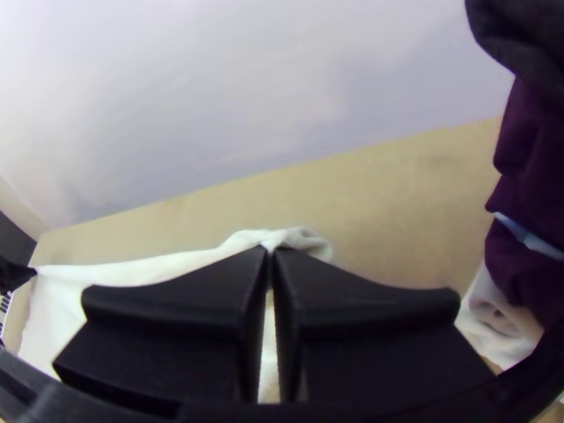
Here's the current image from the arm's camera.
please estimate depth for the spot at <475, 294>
About 0.103 m.

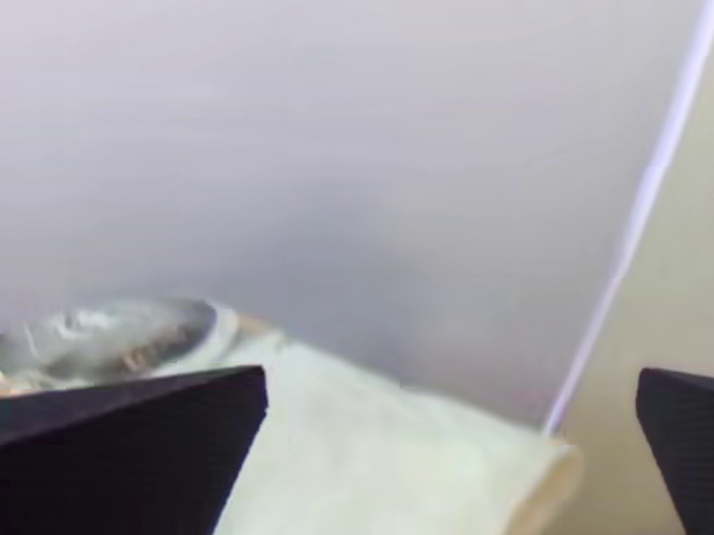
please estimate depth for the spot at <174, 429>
About 0.079 m.

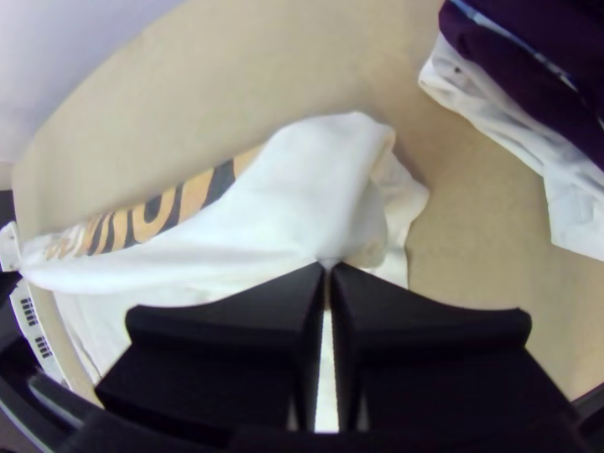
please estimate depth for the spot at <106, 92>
About 0.271 m.

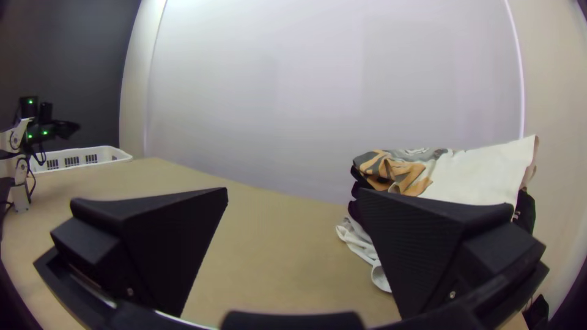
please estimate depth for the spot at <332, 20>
About 0.650 m.

